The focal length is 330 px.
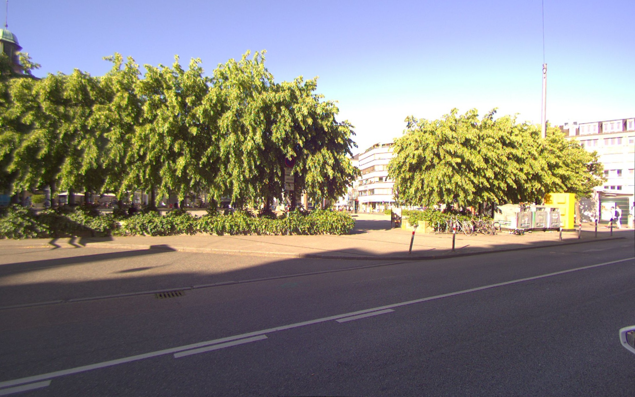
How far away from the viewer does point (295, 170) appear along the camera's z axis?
16.0m

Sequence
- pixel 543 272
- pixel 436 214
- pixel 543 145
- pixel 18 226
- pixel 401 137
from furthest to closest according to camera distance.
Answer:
1. pixel 543 145
2. pixel 401 137
3. pixel 436 214
4. pixel 18 226
5. pixel 543 272

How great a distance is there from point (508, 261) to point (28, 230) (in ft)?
56.2

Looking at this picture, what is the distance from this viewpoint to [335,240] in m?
13.0

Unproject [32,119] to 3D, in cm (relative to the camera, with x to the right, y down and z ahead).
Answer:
(-1087, -294, 1231)

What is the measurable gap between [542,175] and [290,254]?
18.4m

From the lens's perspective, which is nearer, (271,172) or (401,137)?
(271,172)

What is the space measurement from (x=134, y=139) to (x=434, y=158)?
14519 millimetres

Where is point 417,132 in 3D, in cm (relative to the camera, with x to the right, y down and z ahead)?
(548, -370, 1837)

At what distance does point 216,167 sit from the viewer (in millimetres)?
14747

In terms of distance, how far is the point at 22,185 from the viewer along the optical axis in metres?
12.7

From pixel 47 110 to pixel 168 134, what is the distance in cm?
414

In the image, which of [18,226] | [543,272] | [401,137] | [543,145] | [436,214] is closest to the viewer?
[543,272]

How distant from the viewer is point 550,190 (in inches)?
872

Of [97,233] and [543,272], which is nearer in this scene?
[543,272]

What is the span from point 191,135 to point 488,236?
15.1 metres

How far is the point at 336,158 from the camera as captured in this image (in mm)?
16401

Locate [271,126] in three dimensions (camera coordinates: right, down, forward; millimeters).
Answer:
(-2104, -3106, 14105)

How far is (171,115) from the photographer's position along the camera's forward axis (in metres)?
13.2

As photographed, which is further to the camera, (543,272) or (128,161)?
(128,161)

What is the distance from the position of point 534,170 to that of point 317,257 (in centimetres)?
1761

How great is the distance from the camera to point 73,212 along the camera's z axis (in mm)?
13672

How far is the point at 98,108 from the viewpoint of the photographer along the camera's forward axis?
1286 centimetres
